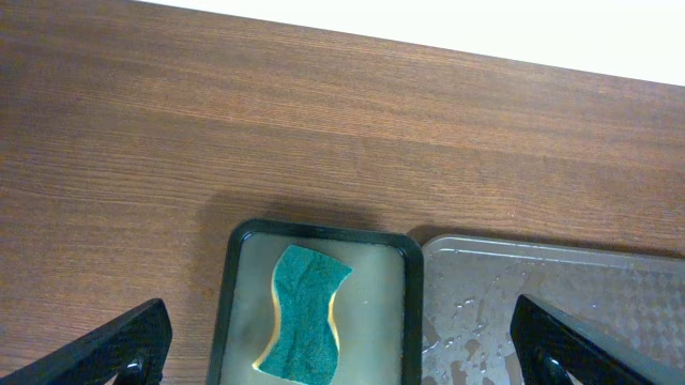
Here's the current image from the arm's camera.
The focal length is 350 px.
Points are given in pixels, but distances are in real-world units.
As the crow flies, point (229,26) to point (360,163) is 0.239 meters.
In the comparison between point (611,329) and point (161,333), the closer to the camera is point (161,333).
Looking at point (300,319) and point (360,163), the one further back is point (360,163).
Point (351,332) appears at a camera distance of 0.347 meters.
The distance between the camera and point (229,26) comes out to 0.433 meters.
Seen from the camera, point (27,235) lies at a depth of 0.327 meters.
